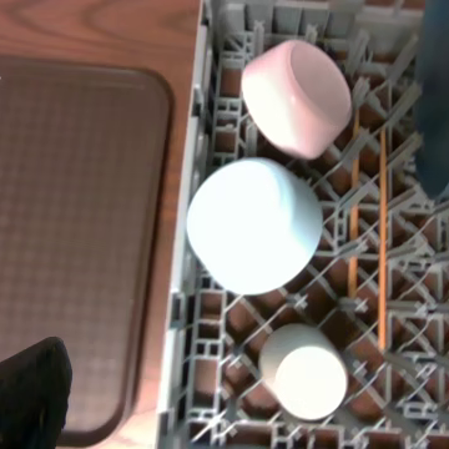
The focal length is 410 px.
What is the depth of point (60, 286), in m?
0.43
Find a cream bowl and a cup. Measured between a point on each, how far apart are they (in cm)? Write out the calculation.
Cream bowl: at (297, 97), depth ≈ 35.8 cm
Cup: at (303, 376), depth ≈ 32.9 cm
Difference in the image plane ≈ 23.5 cm
Depth difference = 35.8 − 32.9 = 2.9 cm
Straight-line distance = √(difference in the image plane² + depth difference²) = √(23.5² + 2.9²) = 23.7 cm
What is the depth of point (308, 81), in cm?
37.0
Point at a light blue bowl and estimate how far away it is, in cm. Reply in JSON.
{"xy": [255, 225], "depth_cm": 31.3}
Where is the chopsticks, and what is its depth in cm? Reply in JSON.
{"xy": [382, 237], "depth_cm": 43.5}
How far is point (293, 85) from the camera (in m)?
0.36
